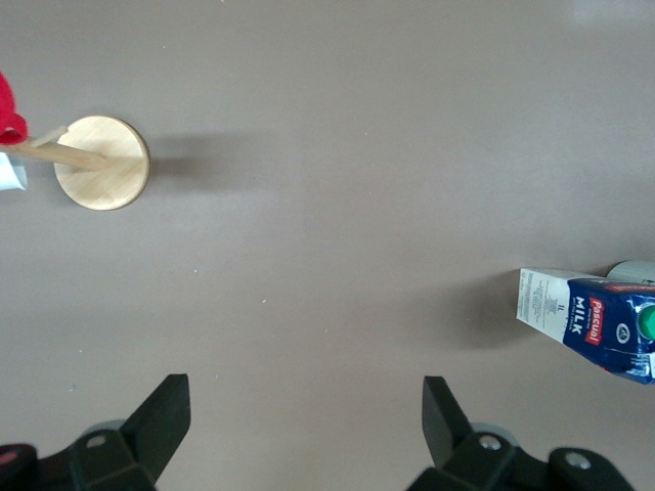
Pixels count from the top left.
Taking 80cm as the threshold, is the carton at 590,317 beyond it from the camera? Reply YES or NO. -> NO
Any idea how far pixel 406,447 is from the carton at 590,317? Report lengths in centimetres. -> approx 31.1cm
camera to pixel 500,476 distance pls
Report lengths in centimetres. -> Its depth is about 9.3cm.
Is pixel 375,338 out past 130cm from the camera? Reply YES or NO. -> NO
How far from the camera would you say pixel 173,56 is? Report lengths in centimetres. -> 52.0cm from the camera.
